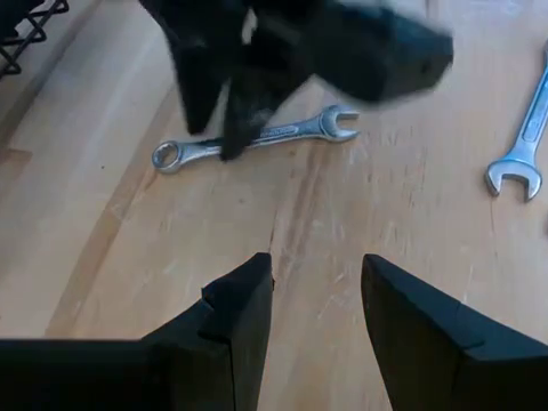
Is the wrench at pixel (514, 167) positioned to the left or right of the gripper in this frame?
right
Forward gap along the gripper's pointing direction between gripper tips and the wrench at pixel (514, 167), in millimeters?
86
